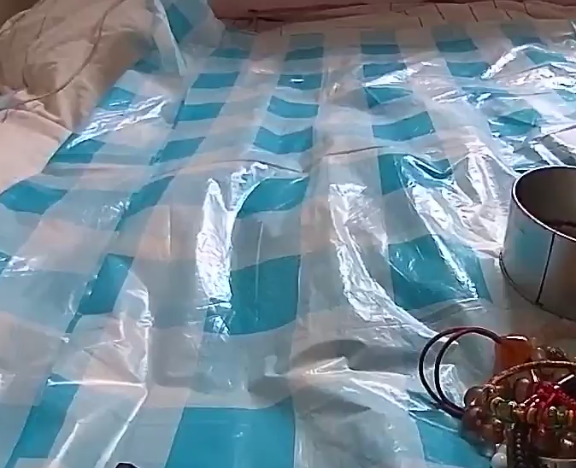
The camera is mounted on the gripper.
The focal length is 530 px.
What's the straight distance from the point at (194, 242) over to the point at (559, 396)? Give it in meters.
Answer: 0.247
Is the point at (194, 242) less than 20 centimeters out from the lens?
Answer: No.
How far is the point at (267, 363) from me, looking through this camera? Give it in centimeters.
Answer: 26.4
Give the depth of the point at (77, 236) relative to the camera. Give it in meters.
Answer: 0.350
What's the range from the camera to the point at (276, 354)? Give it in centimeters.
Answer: 26.6
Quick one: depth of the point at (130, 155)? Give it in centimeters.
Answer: 47.7
